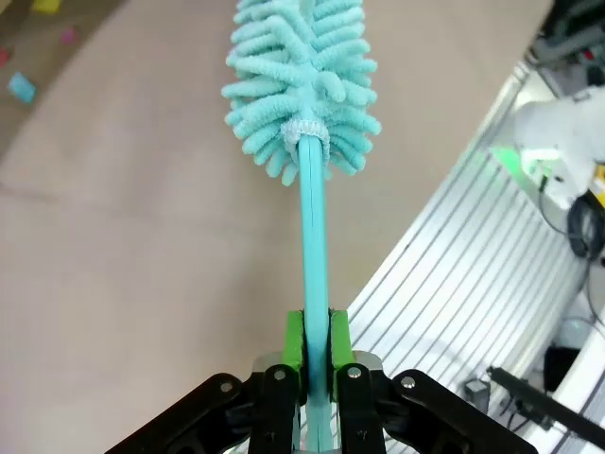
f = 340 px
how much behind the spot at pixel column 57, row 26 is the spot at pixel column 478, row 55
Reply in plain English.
The depth gap between the spot at pixel column 57, row 26 and the farther spot at pixel column 478, row 55 is 0.095 meters.

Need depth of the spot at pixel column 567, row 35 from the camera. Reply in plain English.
The spot at pixel column 567, row 35 appears at a camera distance of 1.106 meters.

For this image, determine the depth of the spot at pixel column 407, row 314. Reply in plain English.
In camera coordinates, the spot at pixel column 407, row 314 has a depth of 0.520 meters.

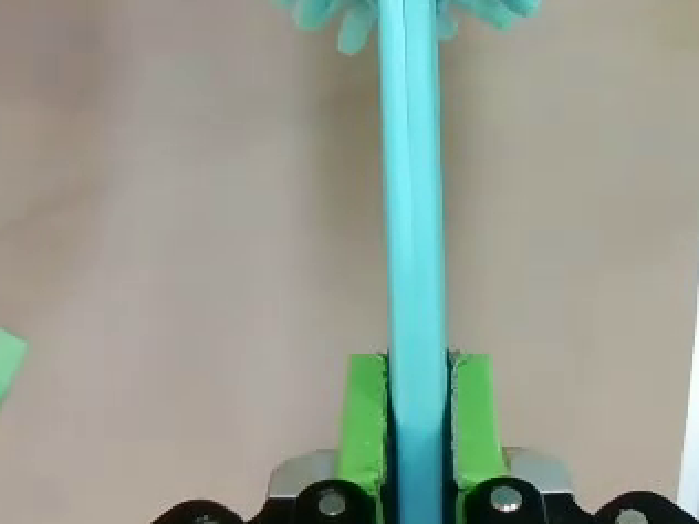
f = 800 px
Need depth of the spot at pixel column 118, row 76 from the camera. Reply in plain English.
The spot at pixel column 118, row 76 appears at a camera distance of 0.402 meters.

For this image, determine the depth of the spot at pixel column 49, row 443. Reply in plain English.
In camera coordinates, the spot at pixel column 49, row 443 has a depth of 0.376 meters.

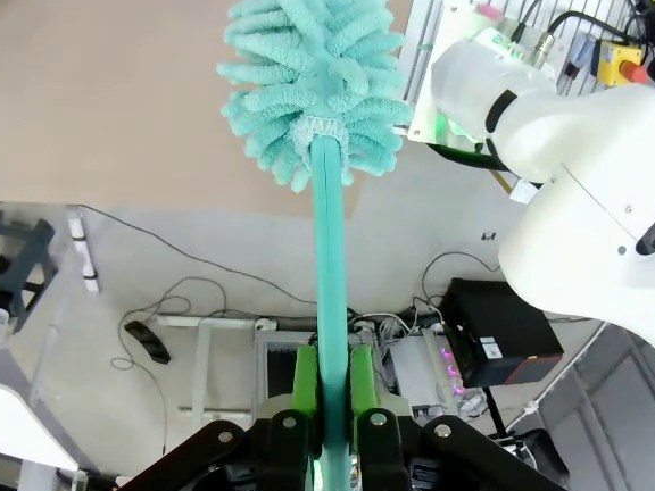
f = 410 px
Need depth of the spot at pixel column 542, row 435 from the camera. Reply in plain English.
The spot at pixel column 542, row 435 appears at a camera distance of 1.689 meters.

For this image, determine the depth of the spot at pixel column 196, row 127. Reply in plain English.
In camera coordinates, the spot at pixel column 196, row 127 has a depth of 0.462 meters.

